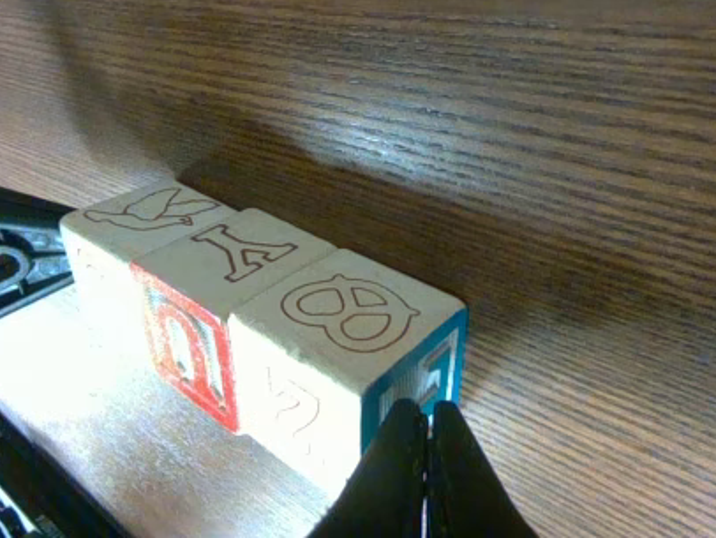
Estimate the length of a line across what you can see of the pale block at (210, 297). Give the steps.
Real span ≈ 4.1 cm
Edge pixels: (167, 381), (256, 211)
Span in pixels = √((256 - 167)² + (381 - 211)²) = 192 px
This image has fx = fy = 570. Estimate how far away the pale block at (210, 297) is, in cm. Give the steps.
Distance from the camera = focal length · real span / span in pixels = 570 · 4.1 / 192 = 12.2 cm
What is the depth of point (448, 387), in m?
0.107
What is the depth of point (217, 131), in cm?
13.2
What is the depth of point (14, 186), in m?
0.229
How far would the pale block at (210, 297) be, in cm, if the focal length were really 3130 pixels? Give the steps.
Distance from the camera = focal length · real span / span in pixels = 3130 · 4.1 / 192 = 66.8 cm
